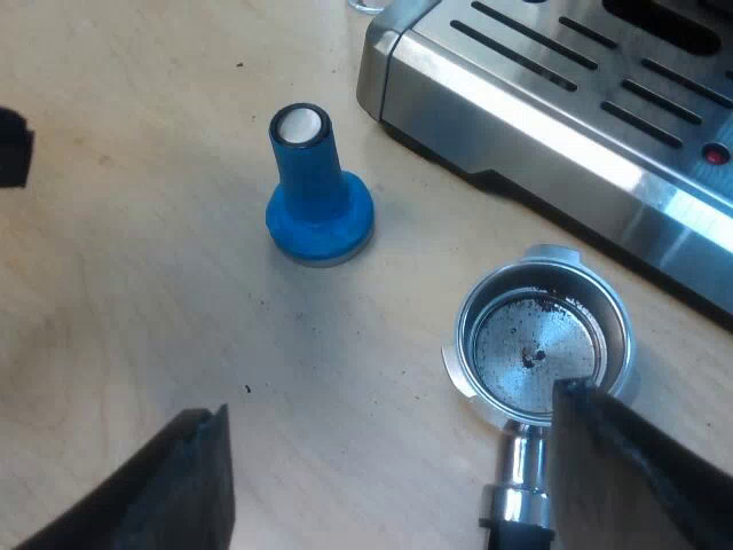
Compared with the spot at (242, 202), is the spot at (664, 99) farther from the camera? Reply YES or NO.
NO
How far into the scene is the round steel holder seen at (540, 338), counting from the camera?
255 millimetres
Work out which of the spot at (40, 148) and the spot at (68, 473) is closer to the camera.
the spot at (68, 473)
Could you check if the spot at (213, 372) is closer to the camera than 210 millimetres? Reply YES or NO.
NO
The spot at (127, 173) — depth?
360 millimetres
